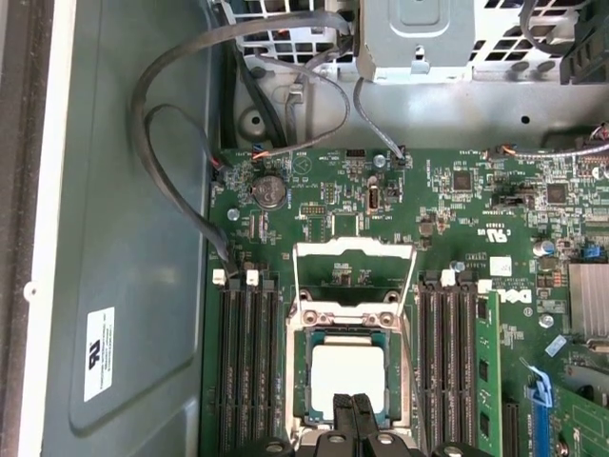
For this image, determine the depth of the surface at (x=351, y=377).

~22.3 cm

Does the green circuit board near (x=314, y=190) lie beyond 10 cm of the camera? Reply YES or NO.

YES

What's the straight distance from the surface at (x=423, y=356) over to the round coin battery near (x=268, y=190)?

~13.9 cm

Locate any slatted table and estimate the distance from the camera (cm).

I can't see the slatted table here.

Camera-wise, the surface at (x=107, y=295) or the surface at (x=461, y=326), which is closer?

the surface at (x=107, y=295)

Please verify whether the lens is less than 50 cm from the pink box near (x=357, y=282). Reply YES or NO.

I don't see any pink box in this image.

